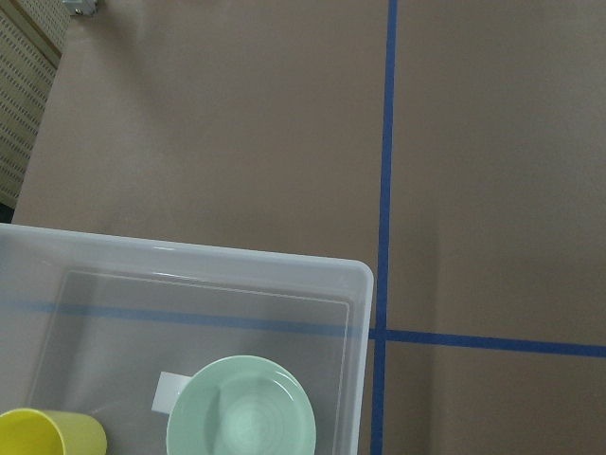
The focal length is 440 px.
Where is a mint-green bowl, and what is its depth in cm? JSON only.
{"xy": [242, 407], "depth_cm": 38.7}
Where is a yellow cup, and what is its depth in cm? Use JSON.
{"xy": [30, 431], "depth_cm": 35.6}
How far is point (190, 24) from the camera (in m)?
0.532
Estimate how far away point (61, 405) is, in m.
0.402
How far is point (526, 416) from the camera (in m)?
0.366
